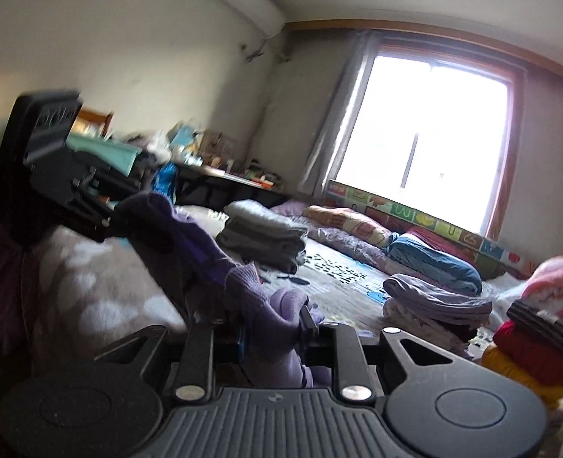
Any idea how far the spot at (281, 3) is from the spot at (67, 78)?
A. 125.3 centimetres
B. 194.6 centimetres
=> B
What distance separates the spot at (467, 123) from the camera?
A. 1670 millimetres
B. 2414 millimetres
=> A
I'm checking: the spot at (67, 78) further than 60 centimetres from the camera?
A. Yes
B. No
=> A
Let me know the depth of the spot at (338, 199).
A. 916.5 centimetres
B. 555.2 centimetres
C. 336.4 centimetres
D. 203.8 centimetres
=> D
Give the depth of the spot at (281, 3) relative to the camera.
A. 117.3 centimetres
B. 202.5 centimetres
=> B
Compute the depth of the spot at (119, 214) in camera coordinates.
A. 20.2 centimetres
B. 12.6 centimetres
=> A
